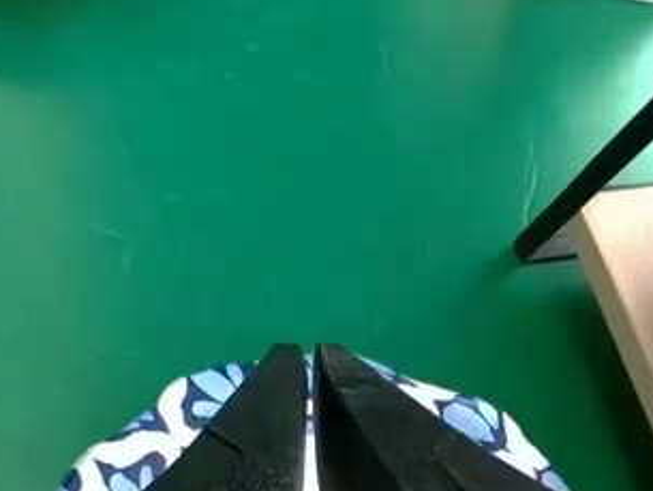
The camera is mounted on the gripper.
The distance from the camera to pixel [604, 18] is 41.3 centimeters.
From the camera's viewpoint, the farther of pixel [602, 359] and pixel [647, 61] is pixel [647, 61].
The z-distance from the camera to pixel [118, 46] is 32.4 centimeters.
